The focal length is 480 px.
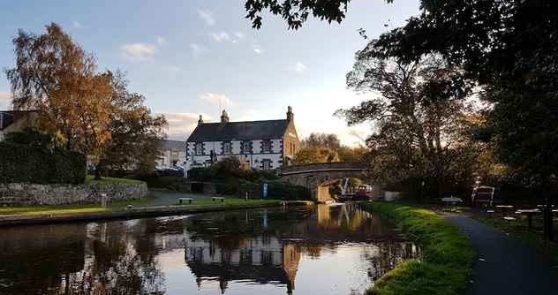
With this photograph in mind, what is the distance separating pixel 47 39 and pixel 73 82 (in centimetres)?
314

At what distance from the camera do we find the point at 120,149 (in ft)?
137

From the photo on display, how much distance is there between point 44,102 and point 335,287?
1108 inches

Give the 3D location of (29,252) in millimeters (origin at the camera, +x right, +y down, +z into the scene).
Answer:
(-6999, 2936, 13624)

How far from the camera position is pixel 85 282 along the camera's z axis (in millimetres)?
9889

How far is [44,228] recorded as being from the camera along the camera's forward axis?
66.4 feet

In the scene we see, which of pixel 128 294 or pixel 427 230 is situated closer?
pixel 128 294

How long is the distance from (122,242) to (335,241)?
7180 millimetres

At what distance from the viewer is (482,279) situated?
8402mm

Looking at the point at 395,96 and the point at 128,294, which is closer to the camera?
the point at 128,294

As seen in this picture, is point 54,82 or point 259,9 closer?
point 259,9

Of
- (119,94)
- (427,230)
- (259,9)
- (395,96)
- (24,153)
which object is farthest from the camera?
(119,94)

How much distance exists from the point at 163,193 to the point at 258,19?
40379 millimetres

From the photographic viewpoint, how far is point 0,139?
143 feet

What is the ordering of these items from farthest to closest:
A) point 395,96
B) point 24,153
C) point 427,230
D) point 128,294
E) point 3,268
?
1. point 395,96
2. point 24,153
3. point 427,230
4. point 3,268
5. point 128,294

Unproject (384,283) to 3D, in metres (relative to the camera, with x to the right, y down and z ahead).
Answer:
(1.83, 2.37, 8.42)

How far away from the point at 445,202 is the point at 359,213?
19.5 feet

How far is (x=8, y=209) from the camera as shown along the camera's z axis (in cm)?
2466

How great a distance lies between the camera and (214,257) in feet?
43.5

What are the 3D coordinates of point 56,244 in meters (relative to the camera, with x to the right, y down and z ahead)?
(-7.02, 3.05, 15.34)

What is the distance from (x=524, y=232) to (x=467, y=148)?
15.6 m

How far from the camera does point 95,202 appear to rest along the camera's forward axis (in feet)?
108

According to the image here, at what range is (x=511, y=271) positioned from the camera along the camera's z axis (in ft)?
29.6
